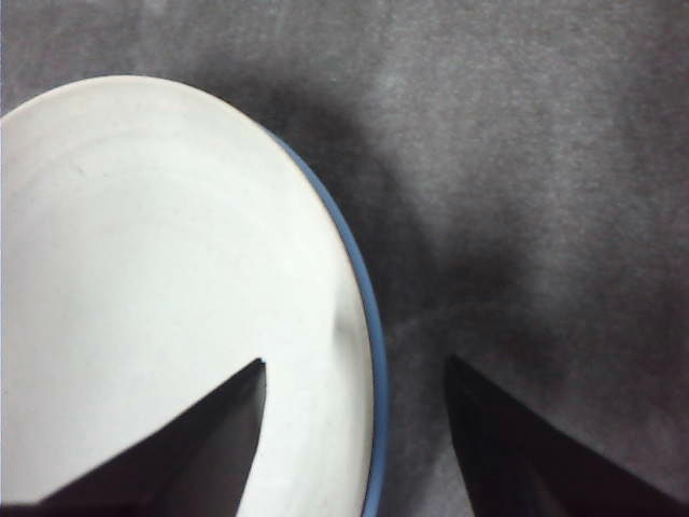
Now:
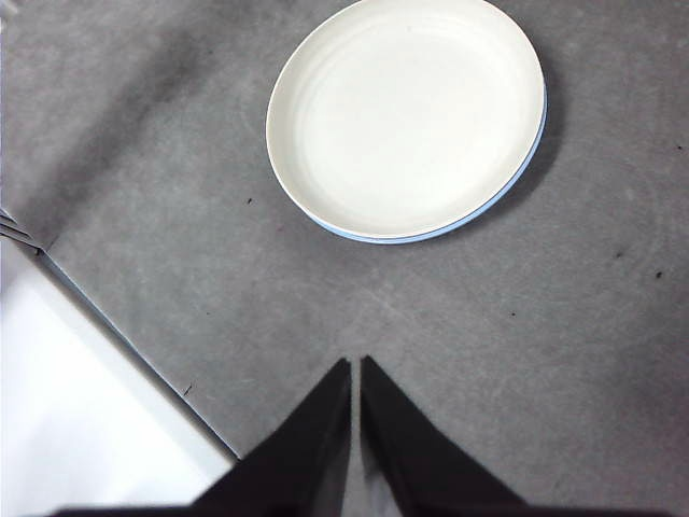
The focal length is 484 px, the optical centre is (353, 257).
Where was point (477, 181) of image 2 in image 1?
[309, 494]
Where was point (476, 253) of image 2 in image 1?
out of view
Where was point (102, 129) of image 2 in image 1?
out of view
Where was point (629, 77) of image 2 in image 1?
[534, 113]
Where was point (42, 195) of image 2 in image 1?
out of view
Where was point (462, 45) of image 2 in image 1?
[183, 170]
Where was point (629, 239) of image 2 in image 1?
out of view
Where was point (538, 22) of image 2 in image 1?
[309, 56]
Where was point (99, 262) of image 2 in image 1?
out of view
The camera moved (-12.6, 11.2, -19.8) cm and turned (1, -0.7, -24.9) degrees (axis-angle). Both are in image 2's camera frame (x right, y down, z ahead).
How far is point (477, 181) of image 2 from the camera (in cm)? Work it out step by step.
Match in image 1: (309, 494)
Lens distortion: small
Corrected for the turn = (309, 494) rotated by (-1, 0.7, 24.9) degrees = (216, 464)
Parallax in y = 464 − 181 = 283 px
Pixels from centre = 464 − 257 = 207 px
Depth = (focal length × move down − pixels from centre × move ahead) / parallax = (484 × 11.2 − 207 × (-19.8)) / 283 = (5420.8 − (-4098.6)) / 283 = 9519.4 / 283 = 33.6 cm
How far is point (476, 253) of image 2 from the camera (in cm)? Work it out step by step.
Match in image 1: out of view, so can't triangulate
Depth ≈ 33.2 cm
